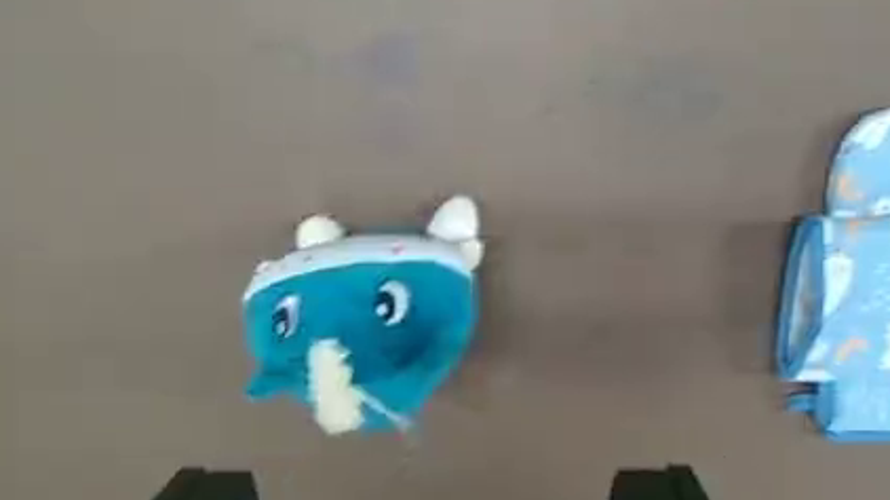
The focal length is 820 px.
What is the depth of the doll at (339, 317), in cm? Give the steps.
Real span ≈ 13.8 cm
Endpoints: (243, 321), (477, 312)
Apparent span = √((477 − 243)² + (321 − 312)²) = 234 px
Distance from the camera = focal length × real span / apparent span = 820 × 13.8 / 234 = 48.4 cm
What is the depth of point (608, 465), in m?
0.66
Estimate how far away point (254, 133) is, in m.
0.60
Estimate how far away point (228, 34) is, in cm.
59.2
